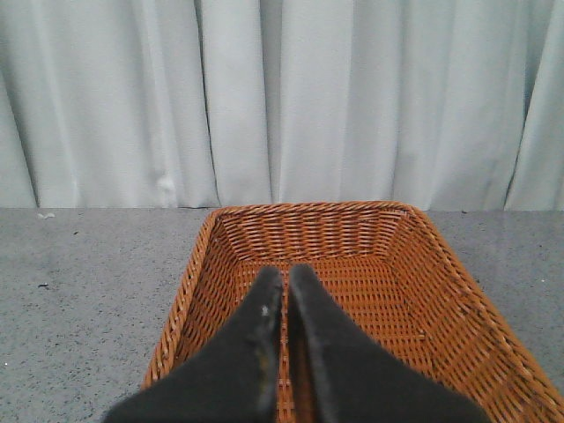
further back: point 501,384 or point 77,202: point 77,202
nearer to lens (point 521,189 / point 31,261): point 31,261
lens-to-point 198,189 distance: 65.6 centimeters
line length point 521,189 to point 77,202: 66.5 centimeters
point 436,178 depth (from camera): 63.2 centimeters
depth at point 322,124: 60.9 centimeters
